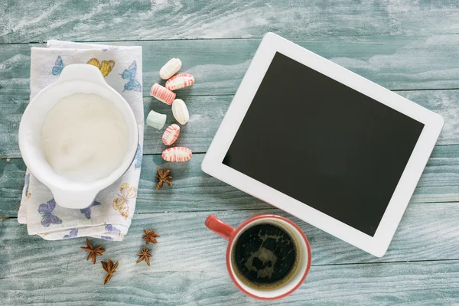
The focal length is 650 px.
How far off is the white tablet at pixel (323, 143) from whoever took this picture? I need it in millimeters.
756 millimeters

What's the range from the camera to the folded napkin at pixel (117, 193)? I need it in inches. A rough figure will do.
30 inches

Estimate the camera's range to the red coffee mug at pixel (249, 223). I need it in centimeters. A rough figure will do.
72 centimeters

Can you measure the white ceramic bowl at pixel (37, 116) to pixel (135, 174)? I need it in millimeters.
133 millimeters

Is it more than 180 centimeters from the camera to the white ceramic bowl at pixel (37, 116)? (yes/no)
No

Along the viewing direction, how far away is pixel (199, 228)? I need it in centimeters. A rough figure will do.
81 centimeters

